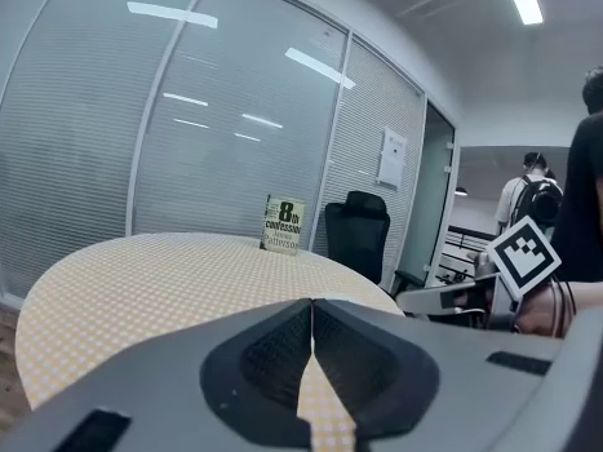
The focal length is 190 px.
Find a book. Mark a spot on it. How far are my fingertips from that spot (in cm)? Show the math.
Where the fingertips would meet: at (317, 295), depth ≈ 11.0 cm
Book: at (283, 224), depth ≈ 84.3 cm
Forward = object depth − fingertip depth = 84.3 − 11.0 = 73.3 cm
Right of the fingertips ≈ -10.0 cm
Down from the fingertips ≈ 2.7 cm
Straight-line distance = √(forward² + right² + down²) = √(73.3² + (-10.0)² + 2.7²) = 74.0 cm
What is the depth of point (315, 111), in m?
1.194
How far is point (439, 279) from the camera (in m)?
2.424
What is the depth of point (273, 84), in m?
1.036
